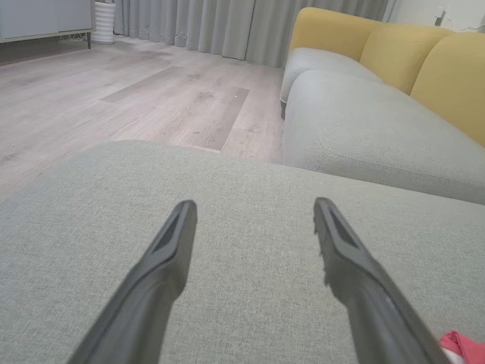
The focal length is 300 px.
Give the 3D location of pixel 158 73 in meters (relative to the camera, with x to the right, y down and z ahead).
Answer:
(-0.647, -0.831, 2.346)

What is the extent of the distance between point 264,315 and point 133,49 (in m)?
3.366

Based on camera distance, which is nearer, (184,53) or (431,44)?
(431,44)

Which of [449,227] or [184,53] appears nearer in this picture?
[449,227]

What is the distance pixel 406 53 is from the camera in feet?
5.379

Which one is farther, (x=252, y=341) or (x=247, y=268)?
(x=247, y=268)

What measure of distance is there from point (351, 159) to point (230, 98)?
155.4 centimetres

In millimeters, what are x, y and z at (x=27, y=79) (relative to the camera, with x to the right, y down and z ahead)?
(-1222, -585, 1732)

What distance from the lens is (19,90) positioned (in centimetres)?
156.2

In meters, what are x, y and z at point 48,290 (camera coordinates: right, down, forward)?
(-0.144, 0.081, 0.225)

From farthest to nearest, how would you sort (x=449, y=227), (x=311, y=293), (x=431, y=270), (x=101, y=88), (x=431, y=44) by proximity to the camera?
(x=101, y=88)
(x=431, y=44)
(x=449, y=227)
(x=431, y=270)
(x=311, y=293)

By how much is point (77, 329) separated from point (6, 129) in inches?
51.74

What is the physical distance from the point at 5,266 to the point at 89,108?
4.781 ft

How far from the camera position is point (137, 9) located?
11.624 ft

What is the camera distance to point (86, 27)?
8.428 ft

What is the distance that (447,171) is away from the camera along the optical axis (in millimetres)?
657

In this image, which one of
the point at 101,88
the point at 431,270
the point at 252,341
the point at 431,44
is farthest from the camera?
the point at 101,88

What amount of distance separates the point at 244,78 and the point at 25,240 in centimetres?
268.2

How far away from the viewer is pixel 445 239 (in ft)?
1.118

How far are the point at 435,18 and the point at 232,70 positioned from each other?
172.1 cm

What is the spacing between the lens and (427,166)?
26.12 inches

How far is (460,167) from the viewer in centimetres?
67.2

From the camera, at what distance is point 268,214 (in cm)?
33.7
